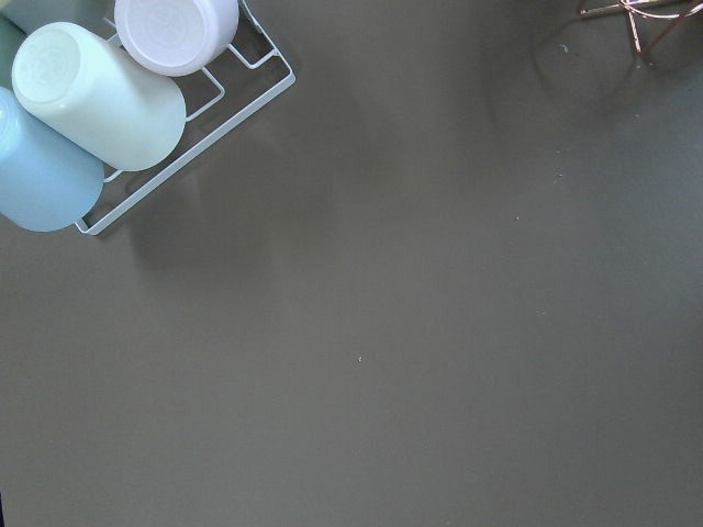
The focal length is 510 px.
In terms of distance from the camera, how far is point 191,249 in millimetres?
443

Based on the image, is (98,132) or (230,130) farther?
(230,130)

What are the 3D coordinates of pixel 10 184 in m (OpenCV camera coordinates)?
(-0.208, -0.050, 0.310)

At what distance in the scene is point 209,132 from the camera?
448 millimetres

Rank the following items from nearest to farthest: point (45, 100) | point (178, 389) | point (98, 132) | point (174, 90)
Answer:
point (45, 100), point (98, 132), point (174, 90), point (178, 389)

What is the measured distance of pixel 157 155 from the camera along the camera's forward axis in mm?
352

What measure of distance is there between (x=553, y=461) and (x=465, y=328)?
12.3 cm

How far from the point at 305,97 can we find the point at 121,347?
10.62 inches

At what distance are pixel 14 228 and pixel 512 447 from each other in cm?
47.1

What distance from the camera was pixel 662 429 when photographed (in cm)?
39.4

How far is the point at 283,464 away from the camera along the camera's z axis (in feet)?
1.387

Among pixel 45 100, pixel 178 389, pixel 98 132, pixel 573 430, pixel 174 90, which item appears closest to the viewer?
pixel 45 100

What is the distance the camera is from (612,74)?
1.364 feet

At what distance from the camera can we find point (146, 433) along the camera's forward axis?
0.436 m

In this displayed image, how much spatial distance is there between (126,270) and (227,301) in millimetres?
96

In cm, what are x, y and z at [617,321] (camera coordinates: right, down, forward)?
(21.0, 4.3, 40.3)

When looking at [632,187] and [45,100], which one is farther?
[632,187]

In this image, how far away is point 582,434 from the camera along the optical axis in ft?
1.313

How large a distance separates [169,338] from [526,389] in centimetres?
30.0

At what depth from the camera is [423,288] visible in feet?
1.379

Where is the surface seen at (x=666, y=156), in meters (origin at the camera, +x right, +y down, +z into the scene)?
(0.251, -0.088, 0.407)

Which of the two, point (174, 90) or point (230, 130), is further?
point (230, 130)

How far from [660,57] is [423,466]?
0.383 meters
